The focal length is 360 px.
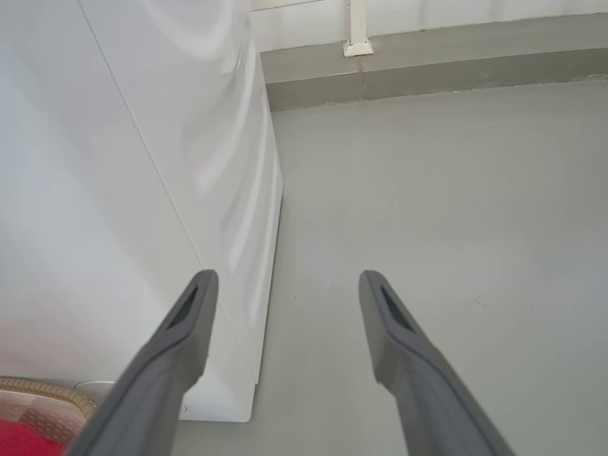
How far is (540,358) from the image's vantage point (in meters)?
0.41

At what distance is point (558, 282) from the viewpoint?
0.48m

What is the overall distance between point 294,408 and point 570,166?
602 mm

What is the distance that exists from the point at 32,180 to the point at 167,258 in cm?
8.6

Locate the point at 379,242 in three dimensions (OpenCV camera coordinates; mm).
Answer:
(117, 23, 563)

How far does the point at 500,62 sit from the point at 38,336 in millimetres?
965

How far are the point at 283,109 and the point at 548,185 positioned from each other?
59.1cm

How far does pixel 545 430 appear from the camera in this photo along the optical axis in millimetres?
363

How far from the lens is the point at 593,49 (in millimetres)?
779

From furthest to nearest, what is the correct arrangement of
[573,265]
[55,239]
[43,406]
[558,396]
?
[573,265] > [558,396] > [43,406] > [55,239]

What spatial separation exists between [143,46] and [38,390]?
31.6cm

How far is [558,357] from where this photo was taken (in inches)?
16.21

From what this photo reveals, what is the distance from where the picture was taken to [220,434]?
1.283 feet

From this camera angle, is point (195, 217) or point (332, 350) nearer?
point (195, 217)

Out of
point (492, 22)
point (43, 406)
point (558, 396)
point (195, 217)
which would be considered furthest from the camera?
point (492, 22)

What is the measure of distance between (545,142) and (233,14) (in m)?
0.61

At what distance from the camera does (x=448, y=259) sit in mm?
524

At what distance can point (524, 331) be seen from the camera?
43.8 cm

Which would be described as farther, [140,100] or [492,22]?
[492,22]

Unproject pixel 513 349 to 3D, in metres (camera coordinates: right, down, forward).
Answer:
(0.240, 0.140, 0.424)

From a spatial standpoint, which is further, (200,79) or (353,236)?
(353,236)

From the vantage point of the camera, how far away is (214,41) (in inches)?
11.94

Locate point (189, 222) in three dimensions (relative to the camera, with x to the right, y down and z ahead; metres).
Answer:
(-0.079, -0.003, 0.242)
